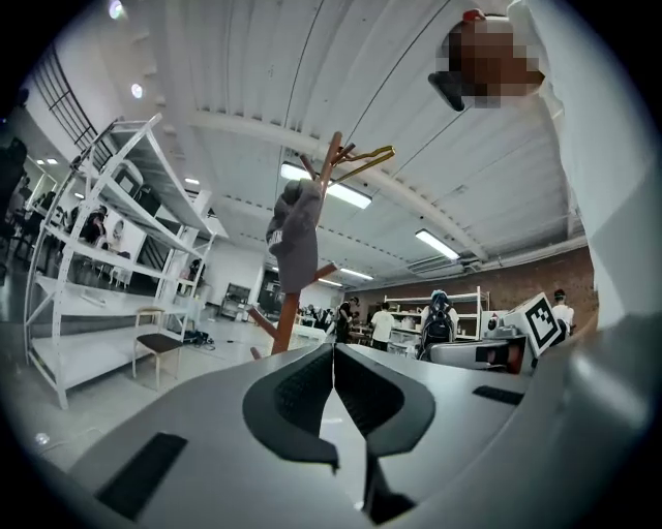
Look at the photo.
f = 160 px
(1) How far into the scene is the point at 242,167, counting from the camera, in m? Reply in plain English.
Solution: The distance from the camera to the point at 242,167 is 2.11 meters.
(2) How far into the scene is the point at 259,249, counting from the camera, in m? Reply in plain English.
Solution: The distance from the camera to the point at 259,249 is 5.31 meters.
(3) How far into the scene is the point at 393,267, counting from the camera, in m? Reply in plain English.
Solution: The distance from the camera to the point at 393,267 is 5.01 meters.
(4) How far into the scene is the point at 330,236, counting from the camera, in m? Reply in plain English.
Solution: The distance from the camera to the point at 330,236 is 3.87 meters.
